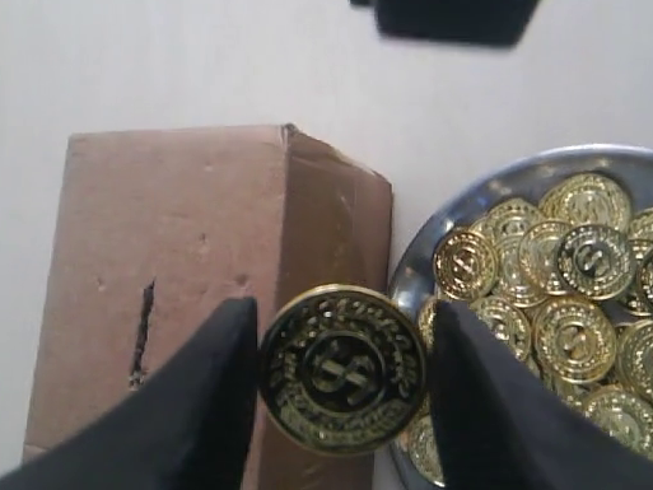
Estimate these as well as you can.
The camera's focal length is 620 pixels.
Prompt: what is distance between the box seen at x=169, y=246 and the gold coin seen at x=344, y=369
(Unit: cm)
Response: 18.0 cm

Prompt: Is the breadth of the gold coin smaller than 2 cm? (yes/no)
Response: no

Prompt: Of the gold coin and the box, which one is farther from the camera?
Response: the box

